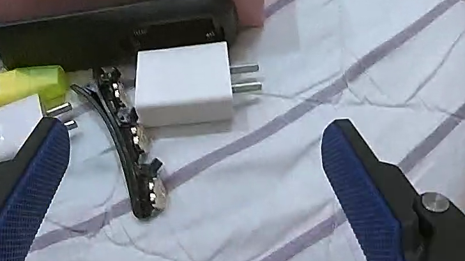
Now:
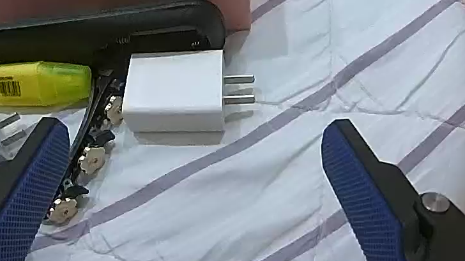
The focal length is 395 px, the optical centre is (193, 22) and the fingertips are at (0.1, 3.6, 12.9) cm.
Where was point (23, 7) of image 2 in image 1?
[38, 3]
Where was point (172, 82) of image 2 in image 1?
[183, 76]
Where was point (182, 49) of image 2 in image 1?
[193, 43]
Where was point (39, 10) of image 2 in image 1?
[55, 6]
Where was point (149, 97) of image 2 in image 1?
[160, 92]
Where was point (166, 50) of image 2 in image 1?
[175, 44]
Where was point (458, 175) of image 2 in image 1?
[464, 167]
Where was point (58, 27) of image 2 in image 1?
[74, 21]
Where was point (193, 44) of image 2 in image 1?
[207, 35]
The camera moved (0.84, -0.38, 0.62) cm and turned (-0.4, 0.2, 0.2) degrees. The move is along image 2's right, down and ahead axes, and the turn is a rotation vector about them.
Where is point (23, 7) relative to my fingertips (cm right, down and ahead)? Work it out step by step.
Match in image 1: (38, 3)
Lens distortion: too large to triangulate
Estimated depth: about 23.2 cm
Right of the camera: about -10.7 cm
Down from the camera: about -0.9 cm
From the fingertips = (right, down, depth) - fingertips = (-10.7, -0.9, 23.2) - (0.1, 3.6, 12.9) = (-10.8, -4.5, 10.3) cm
Between the fingers? no
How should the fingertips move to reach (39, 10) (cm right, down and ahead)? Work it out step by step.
Match in image 1: (55, 6)
Lens distortion: too large to triangulate
Estimated depth: about 23.3 cm
Right of the camera: about -9.6 cm
Down from the camera: about -0.8 cm
From the fingertips = (right, down, depth) - fingertips = (-9.6, -0.8, 23.3) - (0.1, 3.6, 12.9) = (-9.7, -4.4, 10.4) cm
Between the fingers? no
